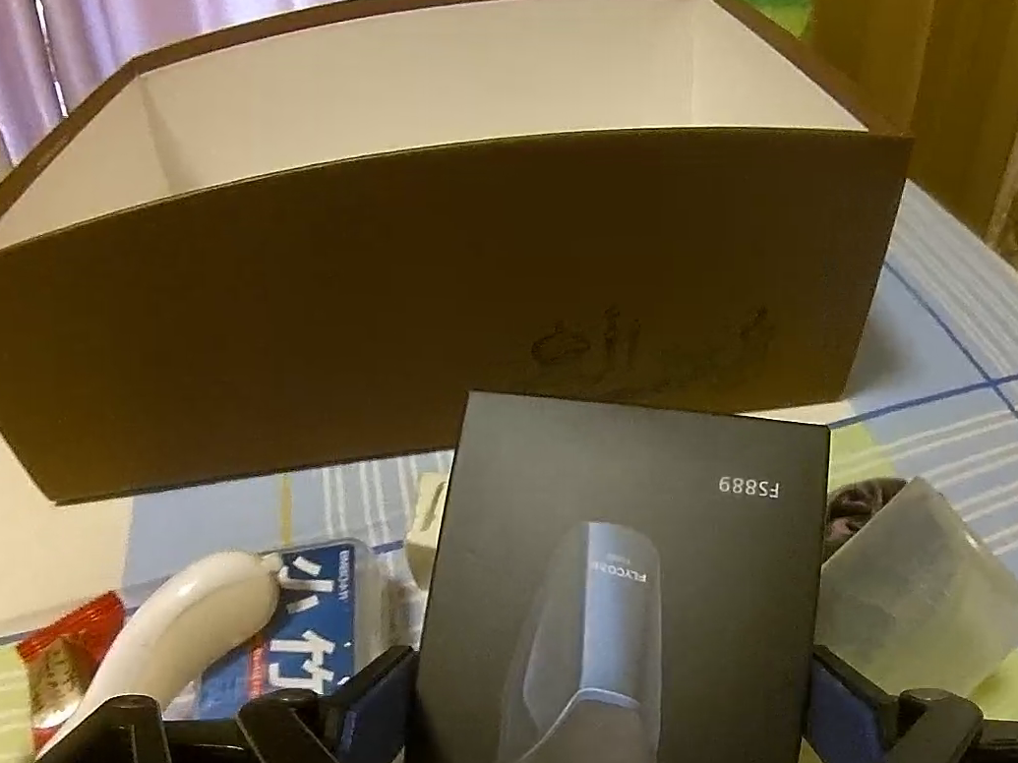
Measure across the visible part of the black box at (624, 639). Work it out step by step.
True span ≈ 6.9 cm
Edge pixels: (426, 619), (808, 658)
Span in the image = √((808 - 426)² + (658 - 619)²) = 384 px
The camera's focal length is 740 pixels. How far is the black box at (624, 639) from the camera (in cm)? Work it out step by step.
Depth = focal length · true span / span in the image = 740 · 6.9 / 384 = 13.3 cm
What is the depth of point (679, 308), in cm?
23.7
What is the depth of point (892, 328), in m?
0.320
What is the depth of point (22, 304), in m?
0.179
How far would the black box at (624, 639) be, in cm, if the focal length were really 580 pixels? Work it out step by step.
Depth = focal length · true span / span in the image = 580 · 6.9 / 384 = 10.4 cm
